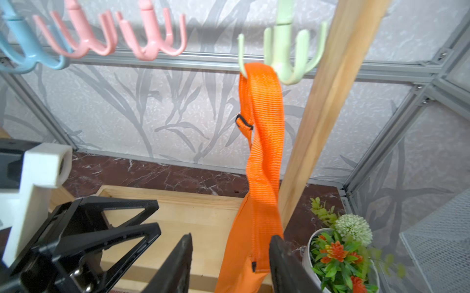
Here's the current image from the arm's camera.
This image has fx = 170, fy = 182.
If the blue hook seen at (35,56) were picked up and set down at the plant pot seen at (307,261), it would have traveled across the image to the right.
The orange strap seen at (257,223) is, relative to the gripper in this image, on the right.
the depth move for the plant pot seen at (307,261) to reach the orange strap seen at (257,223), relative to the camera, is closer
